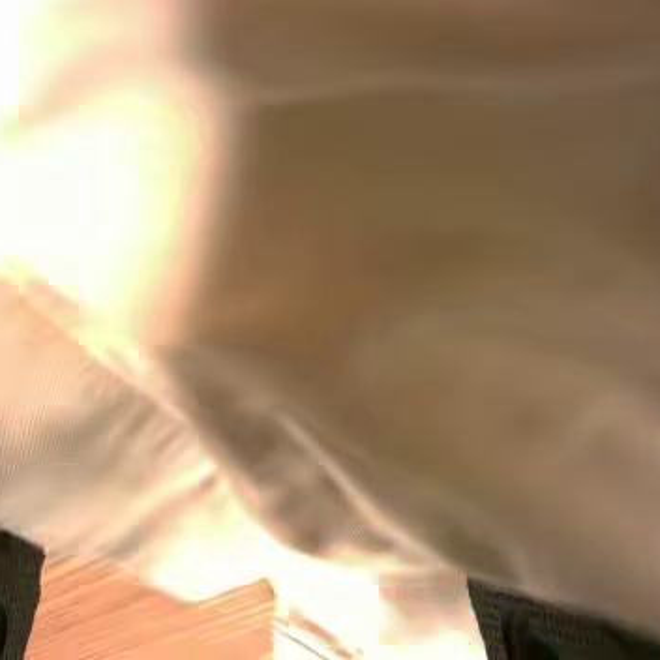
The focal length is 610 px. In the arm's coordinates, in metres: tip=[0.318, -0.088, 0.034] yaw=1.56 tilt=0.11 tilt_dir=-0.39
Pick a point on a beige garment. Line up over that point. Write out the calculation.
Beige garment: pixel (505, 267)
Spot straight below the gripper: (261, 403)
Error right in the picture ≈ 0.044 m
Error up in the picture ≈ 0.030 m
Picture right, in the arm's axes = (cos(yaw), sin(yaw)) = (cos(1.56), sin(1.56)) = (0.011, 1.000)
Picture up, in the arm's axes = (-sin(yaw), cos(yaw)) = (-1.000, 0.011)
Move = error right × picture right + error up × picture up = 0.044 × (0.011, 1.000) + 0.030 × (-1.000, 0.011) = (-0.030, 0.044) m
New position = tip + move = (0.318, -0.088) + (-0.030, 0.044) = (0.288, -0.044) m
Length of the move = √((-0.030)² + 0.044²) = 0.053 m
Lined up before the move (within 0.02 m)? 0.053 ≥ 0.02, so no
